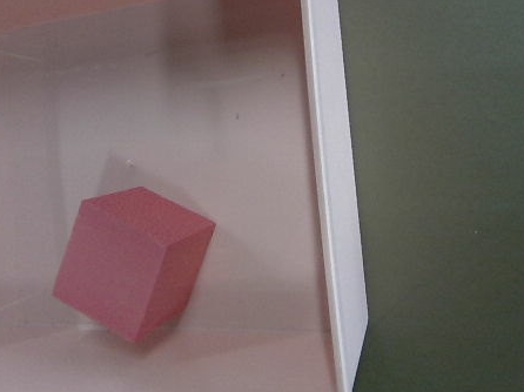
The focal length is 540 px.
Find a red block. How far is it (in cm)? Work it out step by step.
Position in the image: (132, 262)
Endpoints: (104, 328), (158, 195)
Apparent span = sqrt((158 - 104)^2 + (328 - 195)^2) = 144 px
Actual span ≈ 8.6 cm
Depth = focal length * actual span / apparent span = 540 * 8.6 / 144 = 32.2 cm
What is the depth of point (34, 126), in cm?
40.2
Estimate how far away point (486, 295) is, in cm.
30.9
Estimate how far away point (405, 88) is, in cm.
32.3
